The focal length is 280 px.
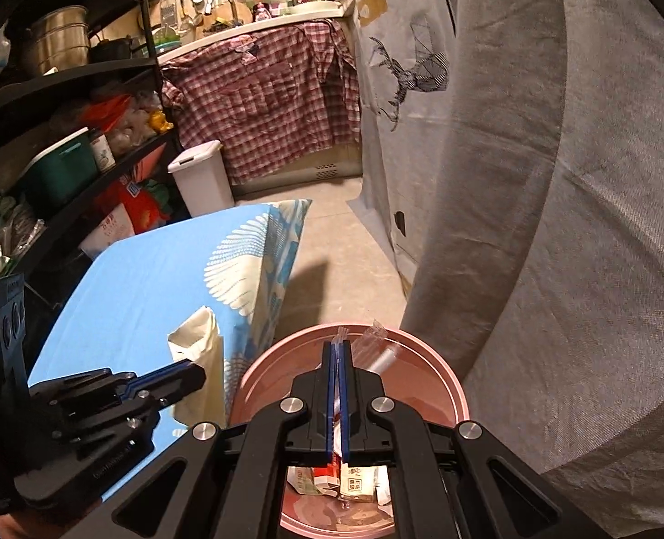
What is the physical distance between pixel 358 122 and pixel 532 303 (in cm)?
105.8

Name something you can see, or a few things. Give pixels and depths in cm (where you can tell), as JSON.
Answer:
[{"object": "white lidded bin", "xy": [203, 175], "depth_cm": 98.7}, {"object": "checked shirt", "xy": [267, 97], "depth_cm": 99.5}, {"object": "paper", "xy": [199, 349], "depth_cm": 17.7}, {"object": "loaded black shelf rack", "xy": [61, 120]}, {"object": "blue cloth", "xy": [153, 280], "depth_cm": 40.7}, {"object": "pink bin", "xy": [451, 379], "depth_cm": 26.1}]

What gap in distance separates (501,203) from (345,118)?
1041 millimetres

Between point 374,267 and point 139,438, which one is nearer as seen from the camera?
point 139,438

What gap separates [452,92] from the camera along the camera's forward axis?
0.692 feet

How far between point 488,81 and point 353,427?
0.27 metres

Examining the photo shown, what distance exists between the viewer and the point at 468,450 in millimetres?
55

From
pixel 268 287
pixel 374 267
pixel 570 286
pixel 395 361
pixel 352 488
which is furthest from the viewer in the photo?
pixel 374 267

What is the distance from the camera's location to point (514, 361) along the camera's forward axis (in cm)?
23.7

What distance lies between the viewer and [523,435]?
183mm

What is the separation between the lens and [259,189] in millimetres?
1323

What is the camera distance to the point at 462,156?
0.766 feet

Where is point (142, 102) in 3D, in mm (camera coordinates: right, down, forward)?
(-832, -749, 863)

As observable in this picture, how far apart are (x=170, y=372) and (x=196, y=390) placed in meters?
0.02

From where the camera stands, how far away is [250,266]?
0.40m

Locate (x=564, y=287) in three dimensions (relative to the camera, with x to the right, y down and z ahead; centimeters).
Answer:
(18.1, 1.2, 16.4)

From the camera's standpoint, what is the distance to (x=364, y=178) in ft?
3.56

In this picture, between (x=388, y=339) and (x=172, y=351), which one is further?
(x=388, y=339)
